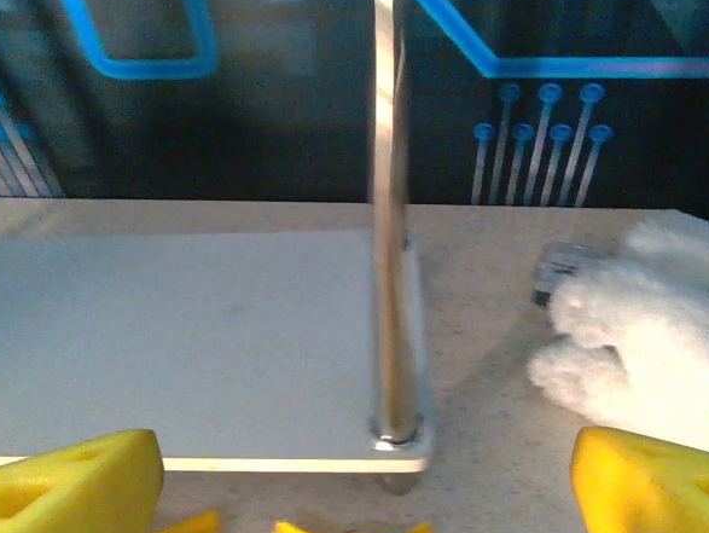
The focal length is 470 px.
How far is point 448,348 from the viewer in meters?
0.380

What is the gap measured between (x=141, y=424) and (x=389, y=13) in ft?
0.835

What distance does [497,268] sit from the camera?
0.446 m

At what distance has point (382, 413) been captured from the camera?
0.798 feet

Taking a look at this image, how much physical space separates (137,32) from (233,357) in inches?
13.31

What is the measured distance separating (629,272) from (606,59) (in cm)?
24.6

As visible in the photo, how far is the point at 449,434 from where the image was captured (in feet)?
1.066

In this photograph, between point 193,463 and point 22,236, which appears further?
point 22,236

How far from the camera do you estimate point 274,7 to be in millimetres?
420

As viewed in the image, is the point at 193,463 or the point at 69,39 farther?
the point at 69,39

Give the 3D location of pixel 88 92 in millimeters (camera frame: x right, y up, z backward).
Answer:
(-276, 181, -493)

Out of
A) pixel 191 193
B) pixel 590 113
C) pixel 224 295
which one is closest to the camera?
pixel 224 295

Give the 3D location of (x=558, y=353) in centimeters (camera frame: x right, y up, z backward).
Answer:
(13.6, -5.8, -31.1)

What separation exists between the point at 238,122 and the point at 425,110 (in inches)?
7.59

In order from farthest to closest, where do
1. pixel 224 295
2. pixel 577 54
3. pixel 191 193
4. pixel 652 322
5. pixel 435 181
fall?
pixel 191 193, pixel 435 181, pixel 577 54, pixel 224 295, pixel 652 322

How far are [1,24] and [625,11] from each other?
566 millimetres

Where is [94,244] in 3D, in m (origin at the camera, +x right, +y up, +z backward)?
(-0.220, 0.018, -0.399)

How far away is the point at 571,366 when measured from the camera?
305 millimetres

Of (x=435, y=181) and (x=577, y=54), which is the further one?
(x=435, y=181)

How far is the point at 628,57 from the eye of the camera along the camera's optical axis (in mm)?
411

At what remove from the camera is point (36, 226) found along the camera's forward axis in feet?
1.774

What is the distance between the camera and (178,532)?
26.3 centimetres

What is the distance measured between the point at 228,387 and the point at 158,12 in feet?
1.159
